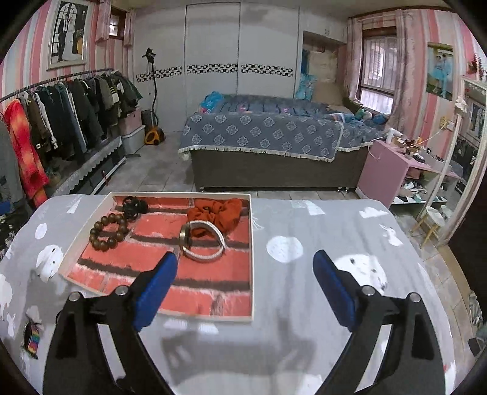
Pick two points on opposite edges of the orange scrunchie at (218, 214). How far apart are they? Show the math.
True size ≈ 9.3 cm
Edges: (187, 216), (240, 215)
Apparent size = √((240 − 187)² + (216 − 215)²) = 53 px
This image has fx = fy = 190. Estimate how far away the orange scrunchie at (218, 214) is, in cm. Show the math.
Distance from the camera = focal length × true size / apparent size = 190 × 9.3 / 53 = 33.3 cm
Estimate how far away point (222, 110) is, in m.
2.174
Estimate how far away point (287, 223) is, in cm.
34.3
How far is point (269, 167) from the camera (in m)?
1.564
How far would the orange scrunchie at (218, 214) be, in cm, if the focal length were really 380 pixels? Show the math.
Distance from the camera = focal length × true size / apparent size = 380 × 9.3 / 53 = 66.7 cm
